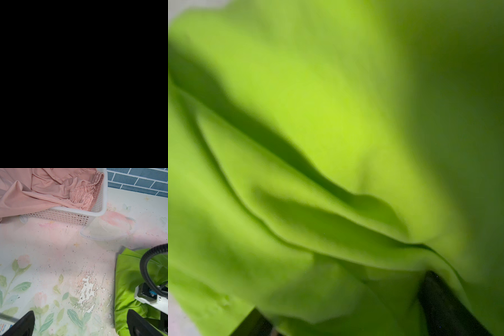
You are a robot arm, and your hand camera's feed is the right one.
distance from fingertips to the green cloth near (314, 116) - 3.0 in
